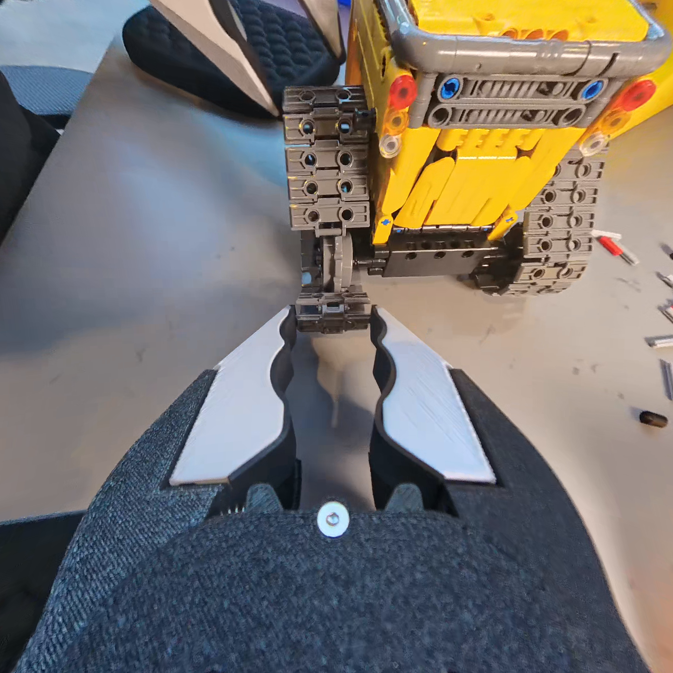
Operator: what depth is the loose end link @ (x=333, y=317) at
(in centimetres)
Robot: Around 14.2 cm.
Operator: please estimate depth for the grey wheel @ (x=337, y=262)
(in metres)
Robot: Around 0.142 m.
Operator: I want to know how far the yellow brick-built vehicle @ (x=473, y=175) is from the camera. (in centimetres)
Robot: Around 11.5 cm.
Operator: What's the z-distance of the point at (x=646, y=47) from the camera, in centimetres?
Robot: Around 8.3 cm.
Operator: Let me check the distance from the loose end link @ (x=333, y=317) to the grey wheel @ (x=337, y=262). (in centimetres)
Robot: Around 2.8 cm.
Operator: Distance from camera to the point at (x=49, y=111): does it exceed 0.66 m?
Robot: Nope.
